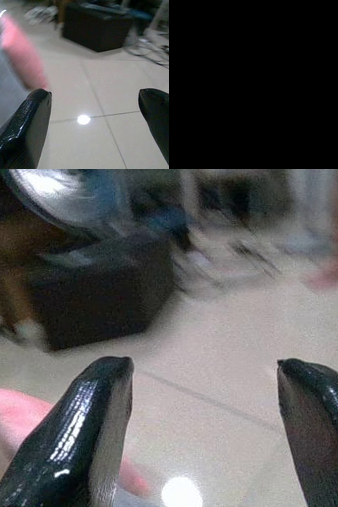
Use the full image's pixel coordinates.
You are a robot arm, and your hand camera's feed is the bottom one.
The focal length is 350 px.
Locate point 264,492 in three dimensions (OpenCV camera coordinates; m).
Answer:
(0.201, 0.321, 0.723)

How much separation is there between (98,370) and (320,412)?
0.165 feet

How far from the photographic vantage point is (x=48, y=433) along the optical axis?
0.064 metres

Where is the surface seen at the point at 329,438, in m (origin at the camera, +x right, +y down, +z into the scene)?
(0.032, 0.020, 0.068)

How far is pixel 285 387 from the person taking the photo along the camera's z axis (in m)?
0.099

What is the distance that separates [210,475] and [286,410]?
727 mm

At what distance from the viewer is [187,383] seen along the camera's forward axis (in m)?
0.984

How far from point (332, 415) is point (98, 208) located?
1.131 m

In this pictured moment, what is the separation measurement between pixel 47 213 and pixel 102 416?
42.46 inches

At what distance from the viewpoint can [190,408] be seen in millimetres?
916

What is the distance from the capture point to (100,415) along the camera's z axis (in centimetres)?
6.9

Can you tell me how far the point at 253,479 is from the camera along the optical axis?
29.42 inches

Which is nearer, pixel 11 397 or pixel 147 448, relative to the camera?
pixel 11 397

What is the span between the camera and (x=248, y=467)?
30.33 inches

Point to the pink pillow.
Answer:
[11, 416]

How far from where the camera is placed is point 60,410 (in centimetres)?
7.0
